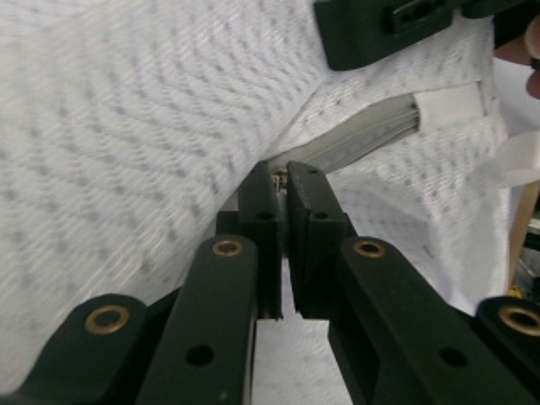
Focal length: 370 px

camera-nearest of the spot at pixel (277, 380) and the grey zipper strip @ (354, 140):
The spot at pixel (277, 380)
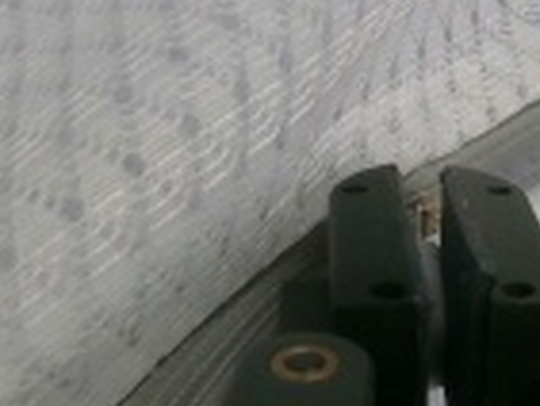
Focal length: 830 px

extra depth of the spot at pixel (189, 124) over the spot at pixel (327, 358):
3.2 cm
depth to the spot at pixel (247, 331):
11.7 cm
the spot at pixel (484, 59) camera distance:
14.9 cm
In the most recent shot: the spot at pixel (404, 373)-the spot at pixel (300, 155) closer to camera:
The spot at pixel (404, 373)
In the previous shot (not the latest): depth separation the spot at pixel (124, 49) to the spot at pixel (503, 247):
6.5 cm
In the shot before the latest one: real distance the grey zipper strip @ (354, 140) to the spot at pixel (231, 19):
6.8 cm
